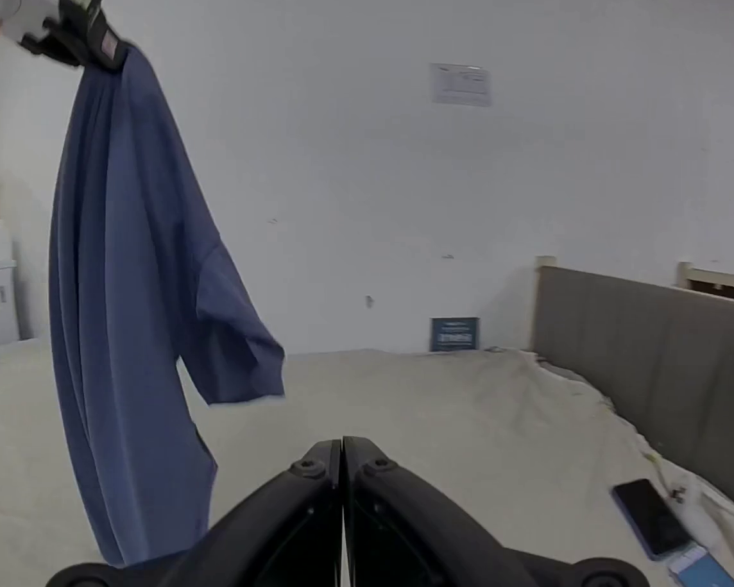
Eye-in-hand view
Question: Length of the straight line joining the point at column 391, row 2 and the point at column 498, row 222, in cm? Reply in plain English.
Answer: Best guess: 86.6 cm.

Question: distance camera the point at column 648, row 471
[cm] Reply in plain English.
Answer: 43.3 cm from the camera.

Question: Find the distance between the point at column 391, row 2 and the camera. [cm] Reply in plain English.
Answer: Maybe 101.0 cm.

